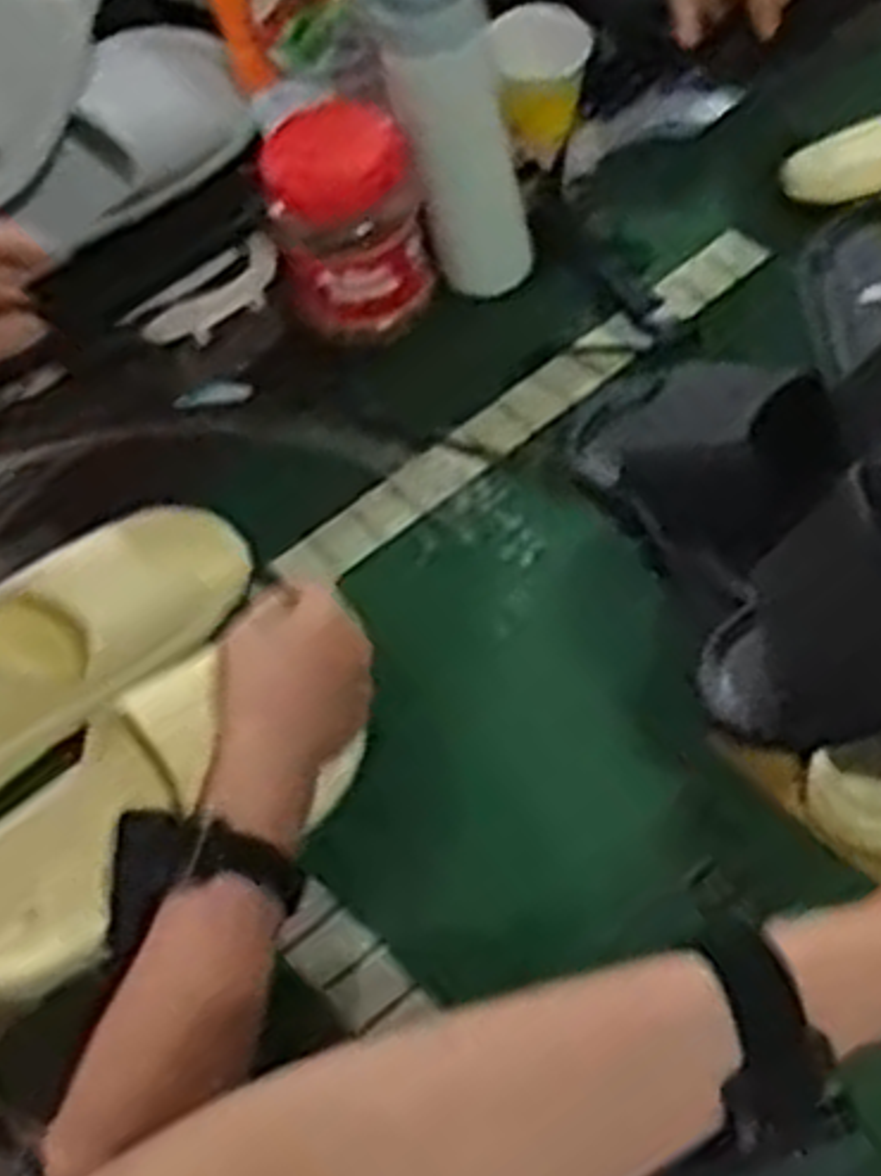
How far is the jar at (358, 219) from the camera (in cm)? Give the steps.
Endpoints: (318, 102), (378, 342)
True size ~ 16.1 cm
Apparent size = sqrt((378 - 318)**2 + (342 - 102)**2) = 247 px
Focal length ~ 1660 px
Depth = focal length * true size / apparent size = 1660 * 16.1 / 247 = 108.2 cm
